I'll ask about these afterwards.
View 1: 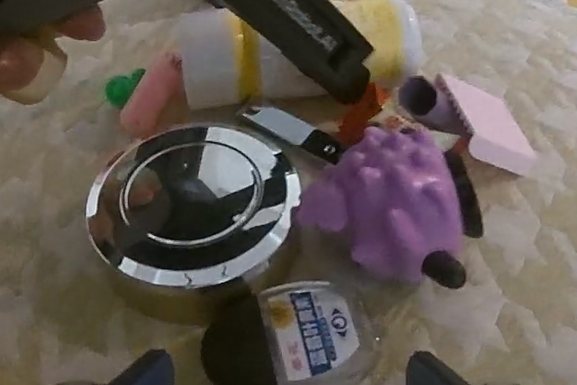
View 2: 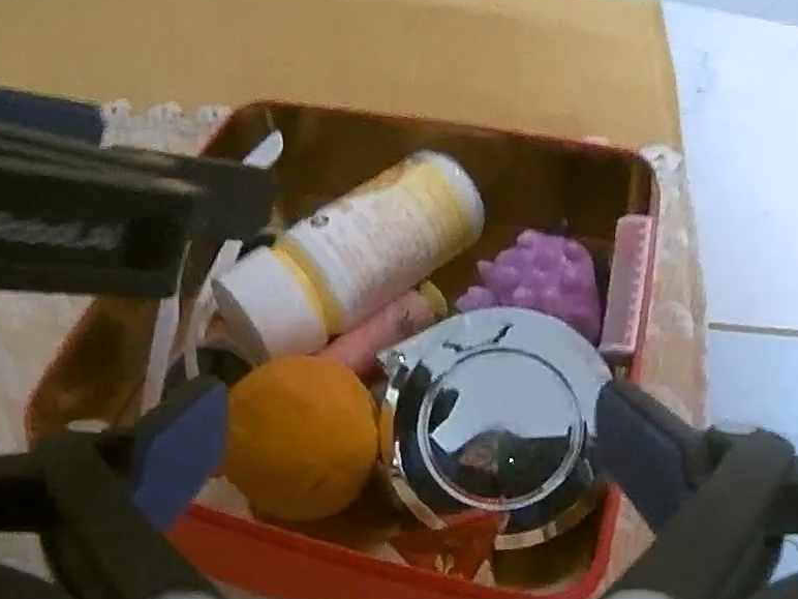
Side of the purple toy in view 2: right.
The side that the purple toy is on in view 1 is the right.
